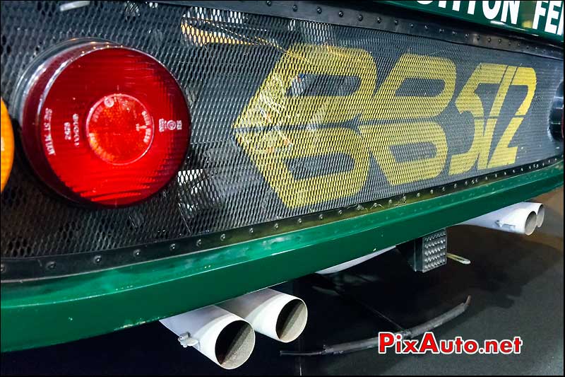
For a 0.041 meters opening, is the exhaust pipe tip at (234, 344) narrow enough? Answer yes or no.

No

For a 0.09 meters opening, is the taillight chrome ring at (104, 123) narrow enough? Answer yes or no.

No

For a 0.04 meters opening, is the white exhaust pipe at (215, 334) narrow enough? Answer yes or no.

No

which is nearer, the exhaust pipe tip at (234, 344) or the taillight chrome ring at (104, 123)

taillight chrome ring

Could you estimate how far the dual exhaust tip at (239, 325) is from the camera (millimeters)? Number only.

786

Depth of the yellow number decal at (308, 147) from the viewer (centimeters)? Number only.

83.2

